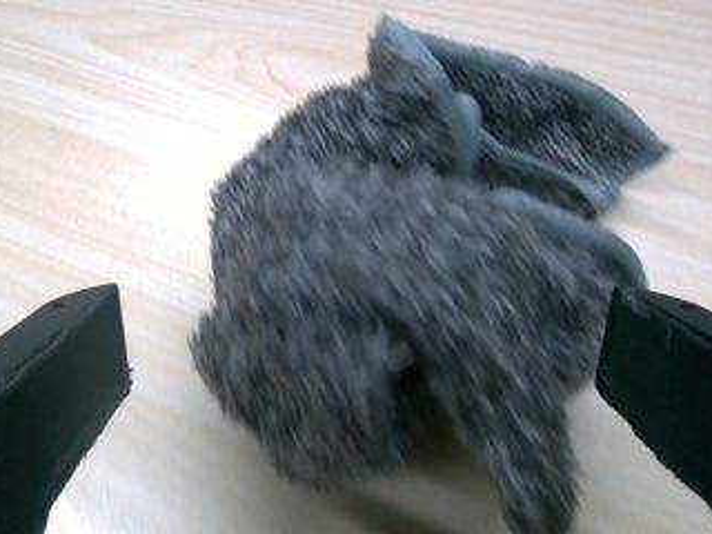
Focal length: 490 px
cloth (x, y): x=414, y=277
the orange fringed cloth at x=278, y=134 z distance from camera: Not in view.
